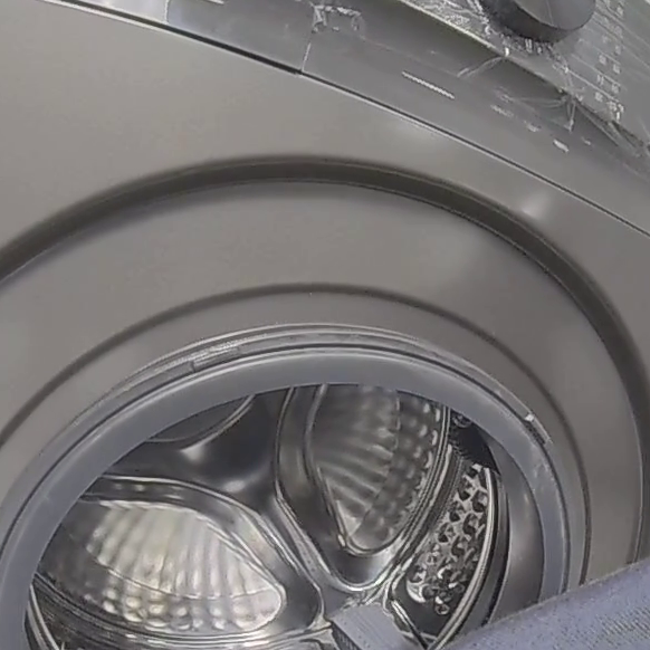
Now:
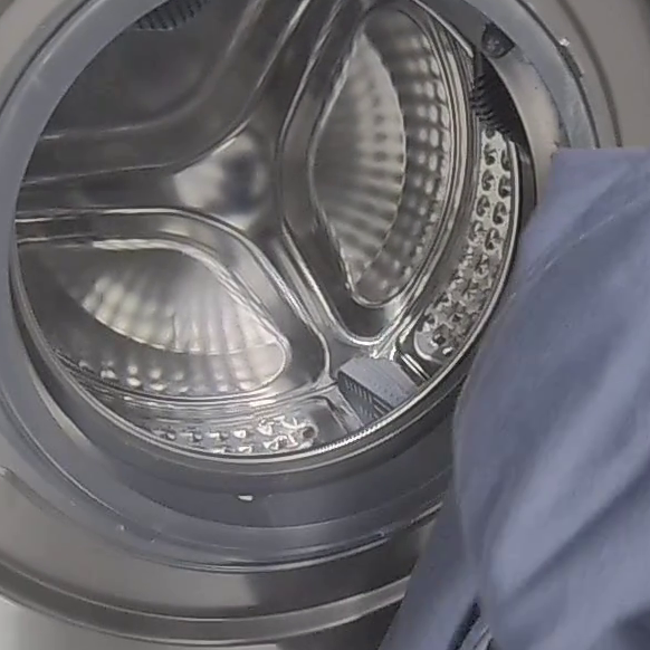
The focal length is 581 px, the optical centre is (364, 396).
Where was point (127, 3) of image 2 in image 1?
[129, 431]
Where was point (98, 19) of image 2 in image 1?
[104, 445]
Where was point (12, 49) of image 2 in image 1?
[27, 464]
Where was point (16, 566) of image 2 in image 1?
out of view
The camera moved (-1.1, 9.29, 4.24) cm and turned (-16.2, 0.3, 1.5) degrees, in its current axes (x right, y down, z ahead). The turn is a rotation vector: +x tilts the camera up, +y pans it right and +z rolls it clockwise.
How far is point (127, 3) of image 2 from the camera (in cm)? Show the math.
In image 1: (129, 431)
Lens distortion: too large to triangulate
Estimated depth ≈ 17.2 cm
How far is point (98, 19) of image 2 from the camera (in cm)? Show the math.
In image 1: (104, 445)
Lens distortion: too large to triangulate
Estimated depth ≈ 17.1 cm
